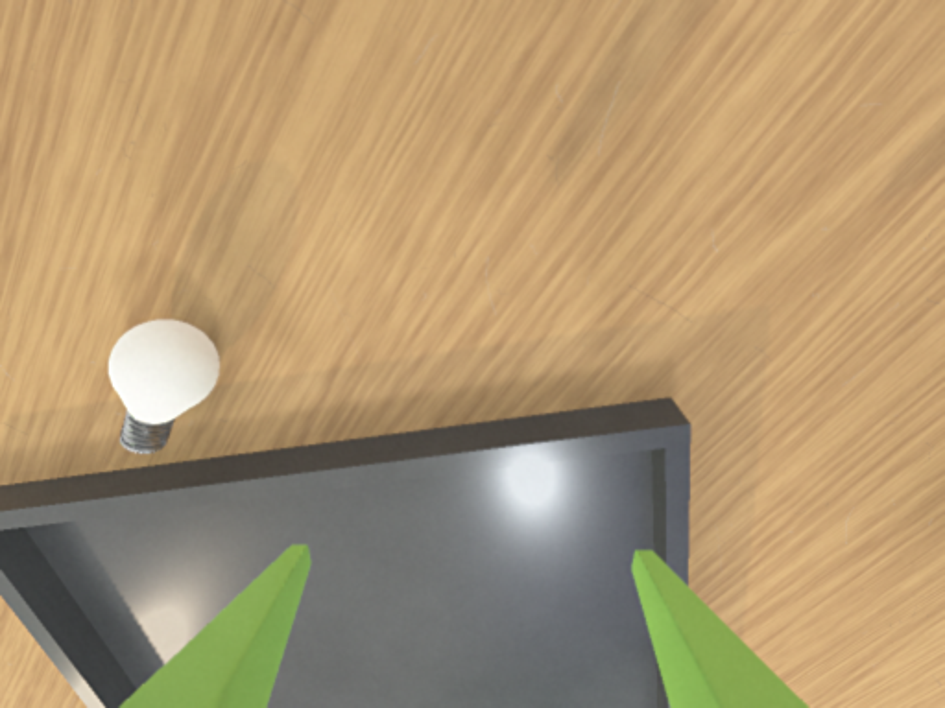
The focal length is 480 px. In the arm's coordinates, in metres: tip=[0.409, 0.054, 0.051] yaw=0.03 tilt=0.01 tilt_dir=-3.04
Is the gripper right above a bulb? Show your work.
Bulb: pixel (159, 378)
Going straight down, the gripper lands at: (474, 457)
Offset right in the picture ≈ -0.090 m
Offset up in the picture ≈ 0.043 m
Picture right, in the arm's axes = (cos(yaw), sin(yaw)) = (cos(0.03), sin(0.03)) = (1.000, 0.030)
Picture up, in the arm's axes = (-sin(yaw), cos(yaw)) = (-0.030, 1.000)
Move = offset right × picture right + offset up × picture up = -0.090 × (1.000, 0.030) + 0.043 × (-0.030, 1.000) = (-0.091, 0.040) m
New position = tip + move = (0.409, 0.054) + (-0.091, 0.040) = (0.318, 0.094) m
Length of the move = √((-0.091)² + 0.040²) = 0.099 m
Lined up (within 0.02 m)? 0.099 ≥ 0.02, so no
